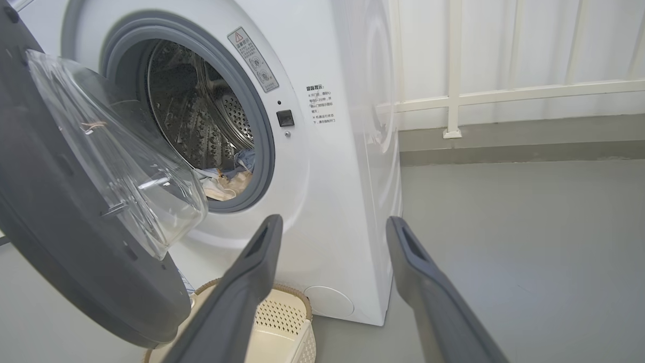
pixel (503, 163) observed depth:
92 centimeters.
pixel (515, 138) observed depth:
91 centimeters.
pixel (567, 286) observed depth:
50 centimeters.
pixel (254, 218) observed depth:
48 centimeters.
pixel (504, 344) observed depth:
44 centimeters.
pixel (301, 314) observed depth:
48 centimeters.
